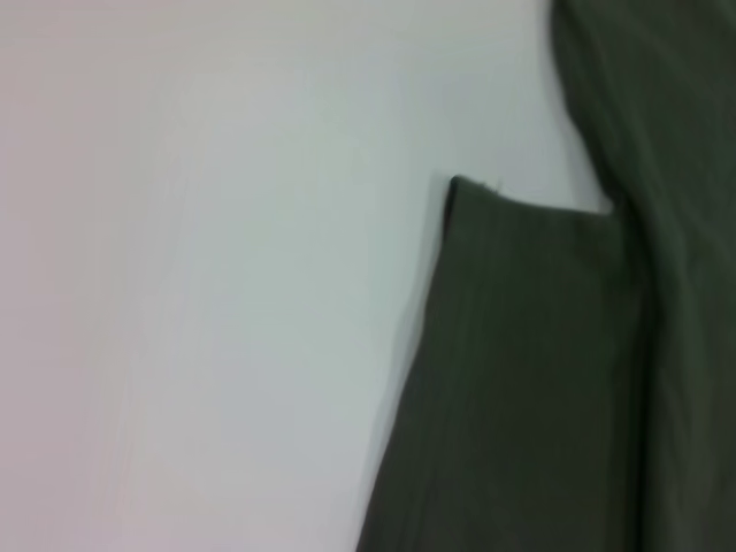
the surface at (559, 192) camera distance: 316 millimeters
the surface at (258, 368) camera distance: 231 millimeters
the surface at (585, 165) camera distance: 329 millimeters
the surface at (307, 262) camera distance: 252 millimeters
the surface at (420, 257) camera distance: 273 millimeters
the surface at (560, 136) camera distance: 329 millimeters
